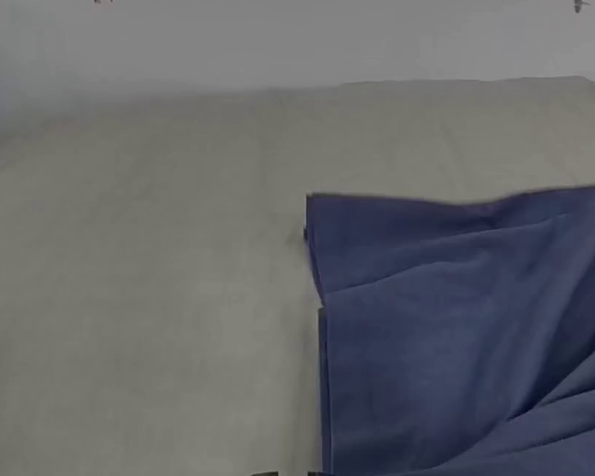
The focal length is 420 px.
Question: I need to know which of the spot at (187, 264) and the spot at (419, 96) is farther from the camera.
Answer: spot at (419, 96)

Question: At what distance from the camera does the spot at (474, 186) appear, in millimeters? Leave out the unit.
Answer: 363

Question: Compared to the spot at (51, 341), how much farther from the lens is the spot at (527, 214), in millimeters? Leave out the unit.
Answer: 51

Question: How much distance separates the camera from the spot at (140, 462), in millimeters? Leave out the unit.
Answer: 178

Question: Find the depth of the spot at (248, 197). (in millimeters) Leave out the unit.
Answer: 386

